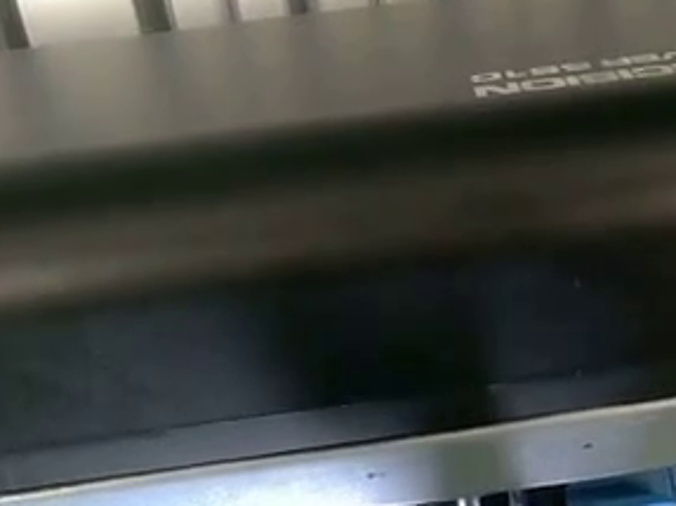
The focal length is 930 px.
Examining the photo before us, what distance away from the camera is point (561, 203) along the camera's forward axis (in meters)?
0.103

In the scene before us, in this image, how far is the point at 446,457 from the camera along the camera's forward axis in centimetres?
11.7

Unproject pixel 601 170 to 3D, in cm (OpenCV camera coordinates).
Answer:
(3.0, -0.9, 10.2)

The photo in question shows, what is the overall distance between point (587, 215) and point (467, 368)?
0.024 metres

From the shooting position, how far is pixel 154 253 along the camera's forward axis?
0.355 ft

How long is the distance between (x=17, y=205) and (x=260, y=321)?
0.030 m

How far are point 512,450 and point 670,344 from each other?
2.5cm

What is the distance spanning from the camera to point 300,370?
111mm

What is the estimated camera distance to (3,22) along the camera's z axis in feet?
0.882

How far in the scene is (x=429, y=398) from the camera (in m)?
0.113

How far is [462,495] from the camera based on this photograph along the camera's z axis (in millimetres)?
120

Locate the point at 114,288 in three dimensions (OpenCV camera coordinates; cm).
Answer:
(-2.5, 0.4, 10.9)

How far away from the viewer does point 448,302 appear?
0.107 metres

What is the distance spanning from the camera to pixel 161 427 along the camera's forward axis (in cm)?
11.5

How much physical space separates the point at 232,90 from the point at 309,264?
37 millimetres

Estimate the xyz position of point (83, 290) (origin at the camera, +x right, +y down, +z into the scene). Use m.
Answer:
(-0.028, 0.004, 0.109)

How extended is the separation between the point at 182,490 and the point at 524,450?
44 millimetres

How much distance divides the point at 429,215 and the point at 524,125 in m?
0.015
